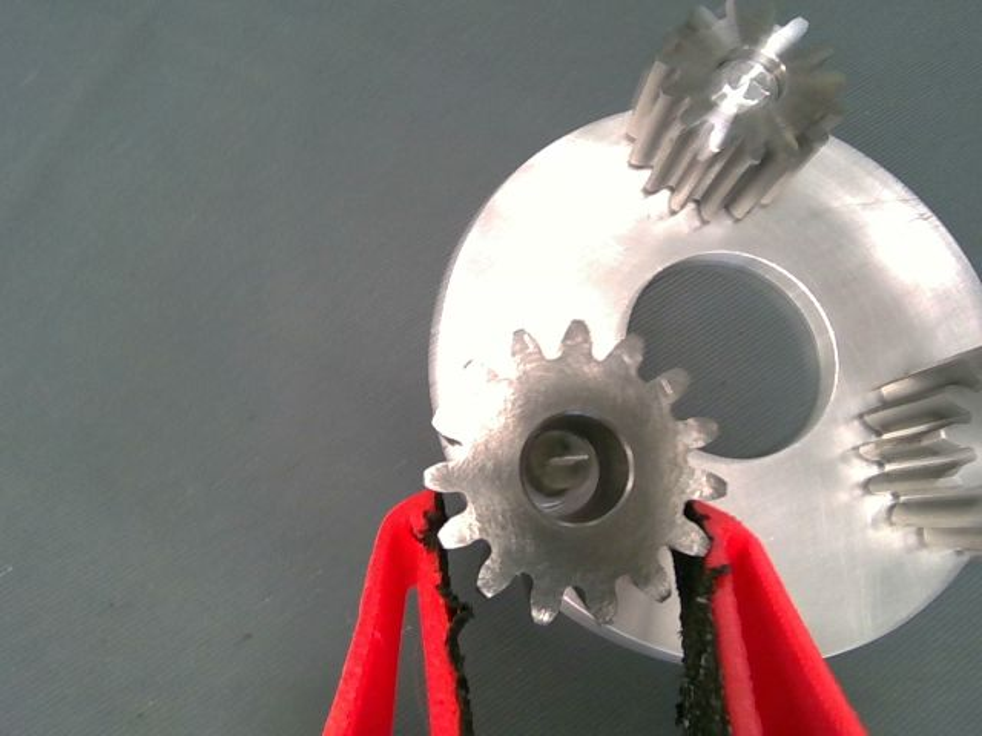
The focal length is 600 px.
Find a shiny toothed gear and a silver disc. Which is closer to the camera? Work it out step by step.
Shiny toothed gear: at (568, 451), depth: about 8.8 cm
Silver disc: at (568, 241), depth: about 14.0 cm
Comparison: 8.8 < 14.0
Closer to the camera: shiny toothed gear
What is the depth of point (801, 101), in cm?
12.4
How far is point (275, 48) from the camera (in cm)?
15.6
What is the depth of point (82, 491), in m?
0.126
